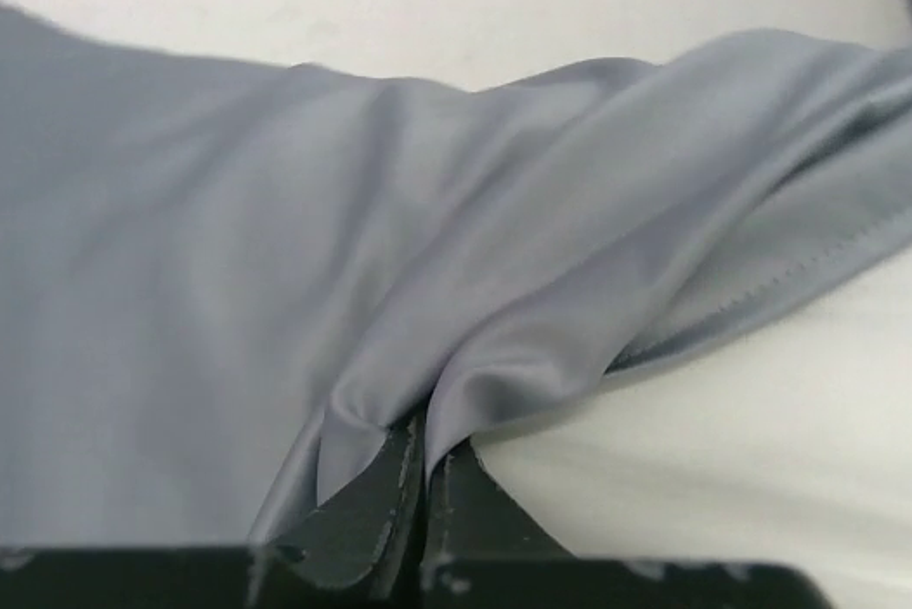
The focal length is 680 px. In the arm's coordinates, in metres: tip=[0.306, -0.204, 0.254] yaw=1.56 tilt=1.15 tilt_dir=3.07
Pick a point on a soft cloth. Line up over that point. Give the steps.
Soft cloth: at (200, 271)
Going straight down, the gripper lands at: (404, 486)
Gap right in the picture ≈ -0.079 m
Gap up in the picture ≈ 0.063 m
Picture right, in the arm's axes = (cos(yaw), sin(yaw)) = (cos(1.56), sin(1.56)) = (0.011, 1.000)
Picture up, in the arm's axes = (-sin(yaw), cos(yaw)) = (-1.000, 0.011)
Move = gap right × picture right + gap up × picture up = -0.079 × (0.011, 1.000) + 0.063 × (-1.000, 0.011) = (-0.064, -0.078) m
Goal = tip + move = (0.306, -0.204) + (-0.064, -0.078) = (0.242, -0.282) m
Distance to move = √((-0.064)² + (-0.078)²) = 0.101 m
Lined up before moving (within 0.02 m)? 0.101 ≥ 0.02, so no
